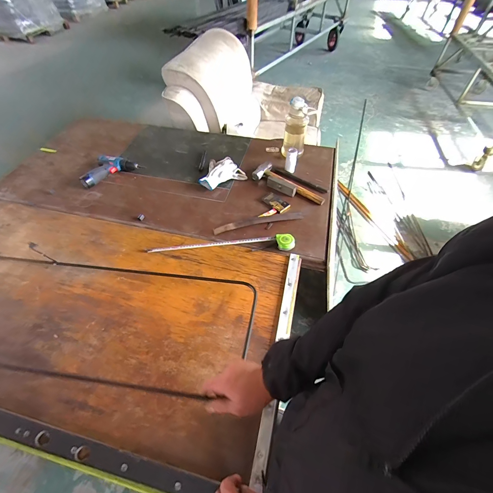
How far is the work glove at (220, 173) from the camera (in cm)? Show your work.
Endpoints: (199, 183), (242, 170)
True size ≈ 19.6 cm
Apparent size = √((242 - 199)² + (183 - 170)²) = 45 px
Focal length ≈ 260 px
Distance from the camera = focal length × true size / apparent size = 260 × 19.6 / 45 = 113.2 cm
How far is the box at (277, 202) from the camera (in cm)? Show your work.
Endpoints: (266, 195), (286, 211)
True size ≈ 10.3 cm
Apparent size = √((286 - 266)² + (211 - 195)²) = 26 px
Distance from the camera = focal length × true size / apparent size = 260 × 10.3 / 26 = 103.0 cm
